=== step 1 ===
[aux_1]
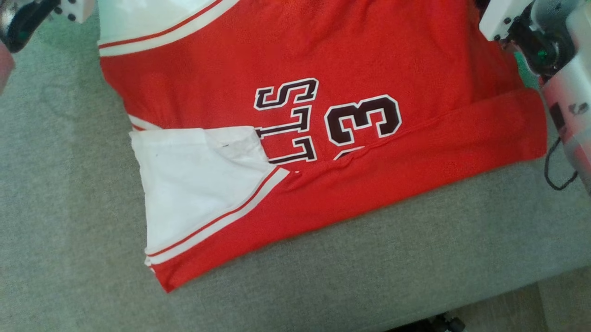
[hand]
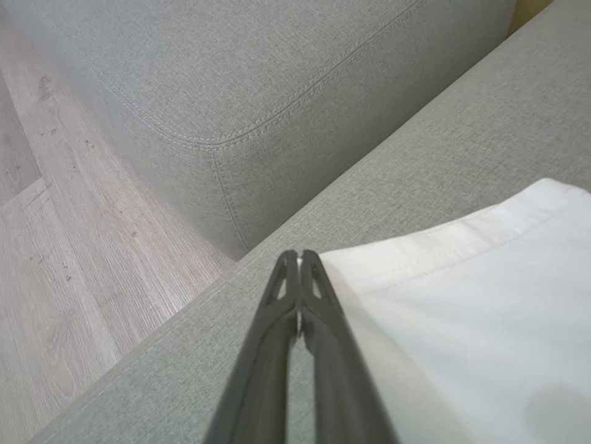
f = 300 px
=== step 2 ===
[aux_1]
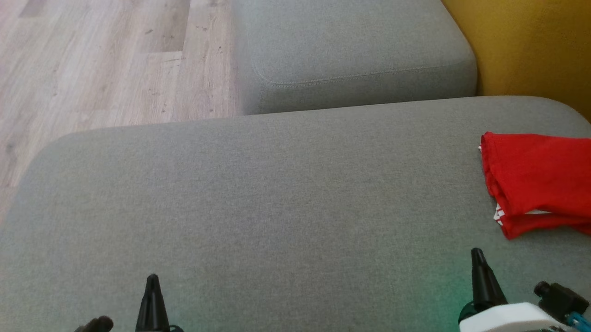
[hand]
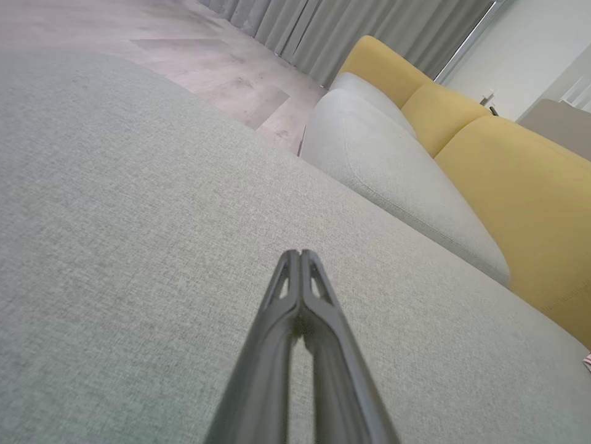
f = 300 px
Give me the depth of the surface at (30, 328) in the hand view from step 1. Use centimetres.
about 58.1 cm
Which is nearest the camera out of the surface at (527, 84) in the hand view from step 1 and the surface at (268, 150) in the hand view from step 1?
the surface at (527, 84) in the hand view from step 1
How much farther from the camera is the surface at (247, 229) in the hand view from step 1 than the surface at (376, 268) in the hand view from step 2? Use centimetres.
5.1 cm
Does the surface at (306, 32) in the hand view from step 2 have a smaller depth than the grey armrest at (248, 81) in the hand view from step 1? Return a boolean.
false
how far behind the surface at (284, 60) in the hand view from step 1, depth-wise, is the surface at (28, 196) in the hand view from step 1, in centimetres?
about 46.1 cm
